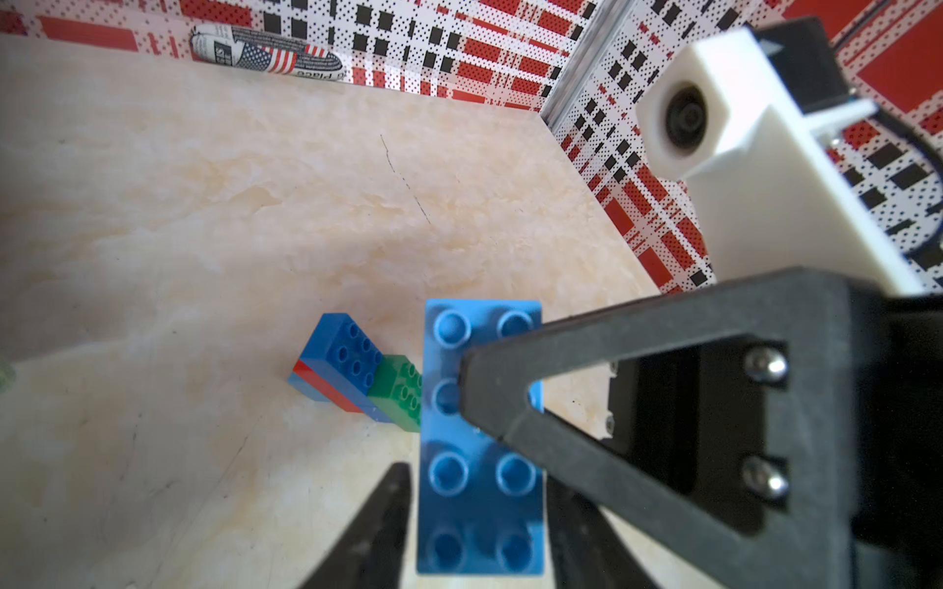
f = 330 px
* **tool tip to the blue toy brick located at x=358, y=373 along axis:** 11.0 centimeters.
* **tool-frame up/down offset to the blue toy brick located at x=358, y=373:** Down 5.6 centimeters.
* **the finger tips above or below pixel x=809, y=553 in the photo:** Above.
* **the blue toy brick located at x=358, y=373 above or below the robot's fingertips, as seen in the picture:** Above.
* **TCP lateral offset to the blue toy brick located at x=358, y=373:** Left 7.8 centimeters.
